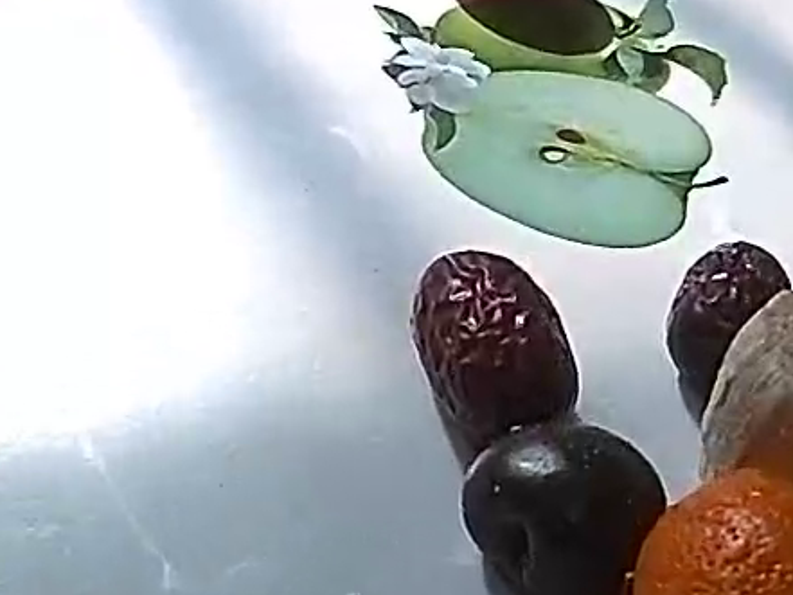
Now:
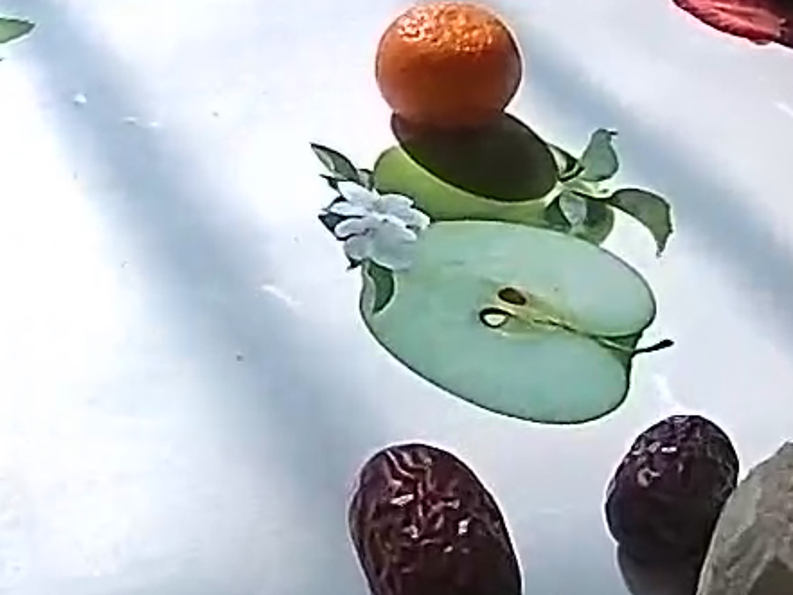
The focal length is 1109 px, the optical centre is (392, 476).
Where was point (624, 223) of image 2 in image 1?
[681, 75]
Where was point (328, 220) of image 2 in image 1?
[391, 70]
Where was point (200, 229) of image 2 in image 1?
[267, 80]
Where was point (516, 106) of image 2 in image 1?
out of view
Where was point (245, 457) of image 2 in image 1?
[311, 276]
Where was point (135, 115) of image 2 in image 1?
out of view
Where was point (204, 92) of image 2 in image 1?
out of view
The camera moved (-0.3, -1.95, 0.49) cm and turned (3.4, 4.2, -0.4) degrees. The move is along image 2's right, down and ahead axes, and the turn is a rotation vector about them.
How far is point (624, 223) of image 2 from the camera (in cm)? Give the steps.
Match in image 1: (681, 75)
Lens distortion: too large to triangulate
Depth by eye ≈ 22.9 cm
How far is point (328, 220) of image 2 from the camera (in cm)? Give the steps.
Match in image 1: (391, 70)
Lens distortion: too large to triangulate
Depth by eye ≈ 21.8 cm
